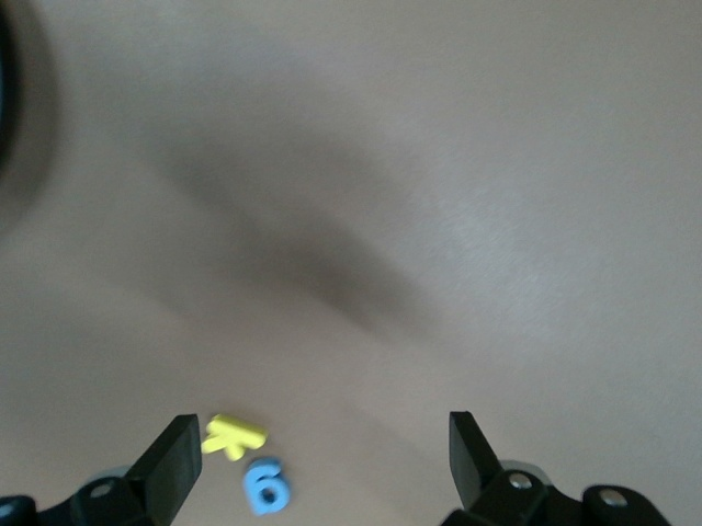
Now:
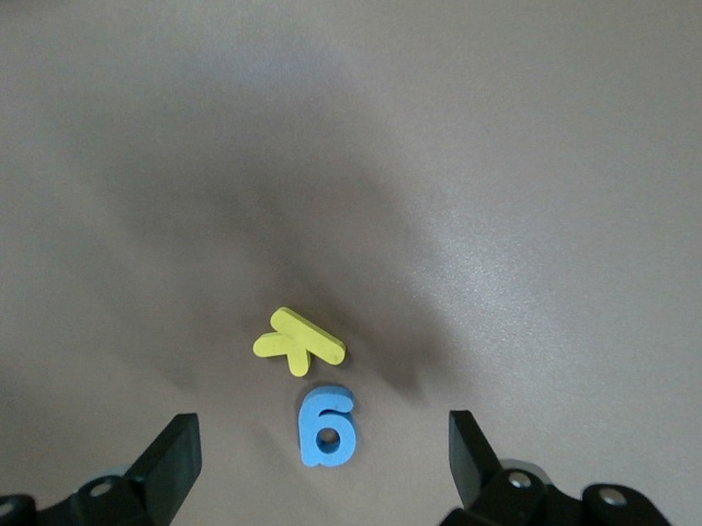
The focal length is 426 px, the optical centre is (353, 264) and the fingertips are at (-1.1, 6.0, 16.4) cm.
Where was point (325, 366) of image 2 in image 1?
[256, 447]
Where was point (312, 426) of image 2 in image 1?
[254, 489]
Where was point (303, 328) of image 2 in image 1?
[233, 427]
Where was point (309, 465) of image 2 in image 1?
[258, 514]
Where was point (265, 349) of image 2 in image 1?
[209, 447]
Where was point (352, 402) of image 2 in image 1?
[279, 467]
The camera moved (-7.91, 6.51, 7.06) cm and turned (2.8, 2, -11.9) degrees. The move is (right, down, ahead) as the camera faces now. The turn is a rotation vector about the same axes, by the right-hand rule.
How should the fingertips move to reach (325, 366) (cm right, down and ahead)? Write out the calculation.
Same point in image 1: (256, 447)
Lens distortion: small
Without the rotation = (256, 447) rotated by (-2.8, -2, 11.9) degrees = (199, 448)
Shift in x = 199 - 325 = -126 px
Pixels from centre = 199 - 353 = -154 px
Depth = (focal length · move right - pixels from centre · move ahead) / shift = (426 · (-7.91) - (-154) · 7.06) / (-126) = (-3369.66 - (-1087.24)) / (-126) = -2282.42 / (-126) = 18.1 cm
Right of the camera = (x - centre x) · depth / focal length = (325 - 353) · 18.1 / 426 = -1.2 cm
Down from the camera = (y - centre y) · depth / focal length = (366 - 264) · 18.1 / 426 = 4.3 cm
From the fingertips = (right, down, depth) - fingertips = (-1.2, 4.3, 18.1) - (-1.1, 6.0, 16.4) = (-0.1, -1.7, 1.7) cm
Would the fingertips close on that exact spot? no
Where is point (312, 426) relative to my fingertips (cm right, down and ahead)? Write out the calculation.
Same point in image 1: (254, 489)
Lens distortion: small
Without the rotation = (254, 489) rotated by (-2.8, -2, 11.9) degrees = (187, 491)
Shift in x = 187 - 312 = -125 px
Pixels from centre = 187 - 353 = -166 px
Depth = (focal length · move right - pixels from centre · move ahead) / shift = (426 · (-7.91) - (-166) · 7.06) / (-125) = (-3369.66 - (-1171.96)) / (-125) = -2197.7 / (-125) = 17.6 cm
Right of the camera = (x - centre x) · depth / focal length = (312 - 353) · 17.6 / 426 = -1.7 cm
Down from the camera = (y - centre y) · depth / focal length = (426 - 264) · 17.6 / 426 = 6.7 cm
From the fingertips = (right, down, depth) - fingertips = (-1.7, 6.7, 17.6) - (-1.1, 6.0, 16.4) = (-0.6, 0.7, 1.2) cm
Would the fingertips close on that exact spot? maybe
